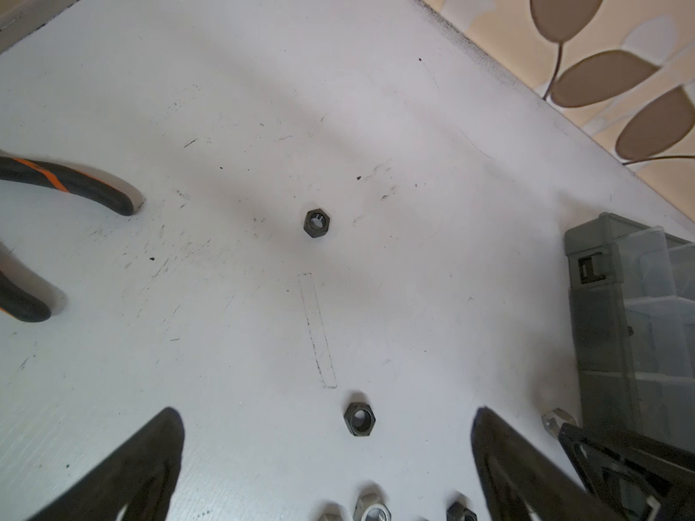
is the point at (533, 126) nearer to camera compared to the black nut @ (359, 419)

no

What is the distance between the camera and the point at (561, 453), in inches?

about 11 in

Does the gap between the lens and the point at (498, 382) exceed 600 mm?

no

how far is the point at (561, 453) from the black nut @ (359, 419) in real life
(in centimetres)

about 21 cm

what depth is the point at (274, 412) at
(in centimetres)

about 21 cm

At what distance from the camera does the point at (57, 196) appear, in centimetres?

about 20 cm

